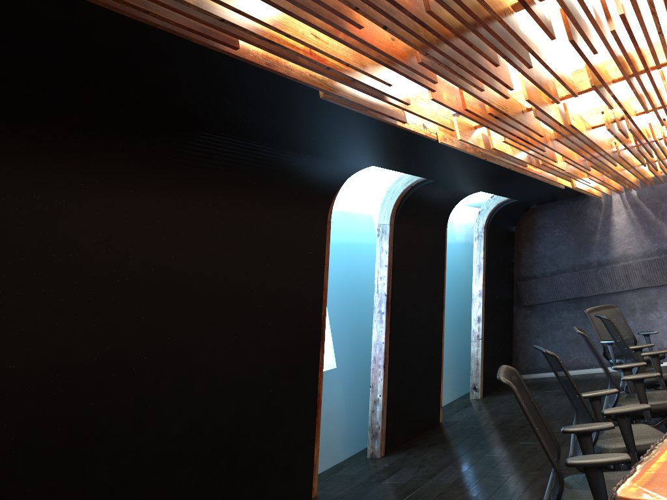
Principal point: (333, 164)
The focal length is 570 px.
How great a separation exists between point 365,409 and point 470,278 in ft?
16.2

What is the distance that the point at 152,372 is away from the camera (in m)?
4.08

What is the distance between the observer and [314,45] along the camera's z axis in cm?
276

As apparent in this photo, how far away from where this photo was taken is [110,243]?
383cm

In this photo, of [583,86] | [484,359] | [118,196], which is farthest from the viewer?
[484,359]

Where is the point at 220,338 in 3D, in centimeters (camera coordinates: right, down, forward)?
(-92, 142, 463)

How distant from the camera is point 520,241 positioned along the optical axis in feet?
36.0

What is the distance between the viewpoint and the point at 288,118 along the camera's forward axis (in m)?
4.01

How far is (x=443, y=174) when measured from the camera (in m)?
6.61

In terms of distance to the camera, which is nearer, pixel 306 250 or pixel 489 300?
pixel 306 250

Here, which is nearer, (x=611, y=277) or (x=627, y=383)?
(x=627, y=383)

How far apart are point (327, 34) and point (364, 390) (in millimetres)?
6191

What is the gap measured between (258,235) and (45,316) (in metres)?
1.92

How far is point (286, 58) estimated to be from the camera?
2.81 metres

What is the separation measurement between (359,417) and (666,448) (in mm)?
5228

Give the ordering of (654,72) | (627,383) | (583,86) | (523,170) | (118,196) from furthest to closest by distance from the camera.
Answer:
(523,170)
(654,72)
(627,383)
(583,86)
(118,196)

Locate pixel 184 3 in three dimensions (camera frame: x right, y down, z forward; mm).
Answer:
(-577, -621, 2206)

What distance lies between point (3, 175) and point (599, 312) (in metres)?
7.39

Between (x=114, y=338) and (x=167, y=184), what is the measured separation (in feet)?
3.63

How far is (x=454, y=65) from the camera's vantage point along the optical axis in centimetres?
335

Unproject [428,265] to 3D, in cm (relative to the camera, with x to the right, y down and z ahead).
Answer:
(130, 139, 784)

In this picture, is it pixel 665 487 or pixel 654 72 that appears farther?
pixel 654 72

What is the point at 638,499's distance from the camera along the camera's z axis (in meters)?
2.16
